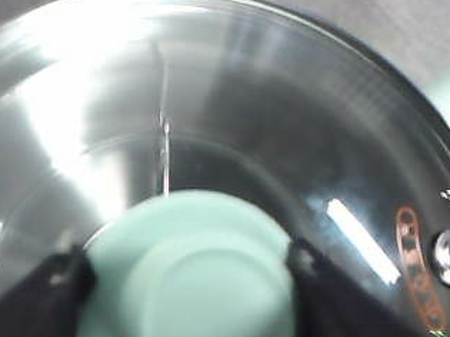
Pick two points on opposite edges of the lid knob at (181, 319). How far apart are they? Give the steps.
Physical span ≈ 3.7 cm
Opposite edges: (79, 319), (296, 319)
Apparent span = 296 − 79 = 217 px
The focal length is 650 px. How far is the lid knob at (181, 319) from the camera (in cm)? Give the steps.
Distance from the camera = focal length × physical span ÷ apparent span = 650 × 3.7 ÷ 217 = 11.1 cm
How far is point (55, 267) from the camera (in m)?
0.108
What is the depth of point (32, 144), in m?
0.166
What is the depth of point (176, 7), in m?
0.161
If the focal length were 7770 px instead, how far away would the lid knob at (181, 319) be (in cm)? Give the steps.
Distance from the camera = focal length × physical span ÷ apparent span = 7770 × 3.7 ÷ 217 = 132.5 cm
